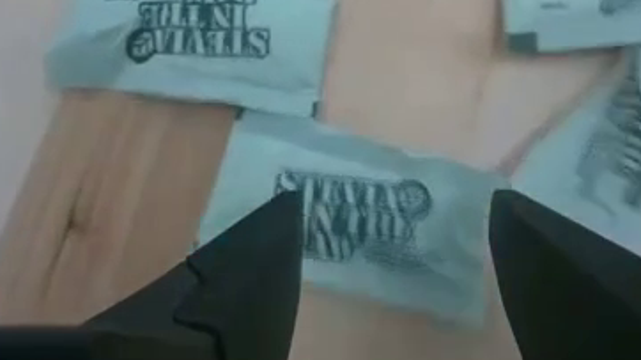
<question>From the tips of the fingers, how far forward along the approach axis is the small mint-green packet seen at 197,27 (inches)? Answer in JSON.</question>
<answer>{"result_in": 1.2}</answer>
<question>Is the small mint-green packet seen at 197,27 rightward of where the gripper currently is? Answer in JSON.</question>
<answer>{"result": false}</answer>
